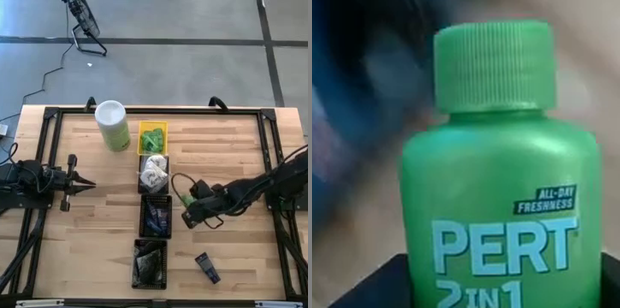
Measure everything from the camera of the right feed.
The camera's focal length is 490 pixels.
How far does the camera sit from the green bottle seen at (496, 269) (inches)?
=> Roughly 3.2 inches.
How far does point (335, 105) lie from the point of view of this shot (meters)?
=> Depth: 0.188 meters.
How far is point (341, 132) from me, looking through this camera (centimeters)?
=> It's roughly 18.5 centimeters from the lens.
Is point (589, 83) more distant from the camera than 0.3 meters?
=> no
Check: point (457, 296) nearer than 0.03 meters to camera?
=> no
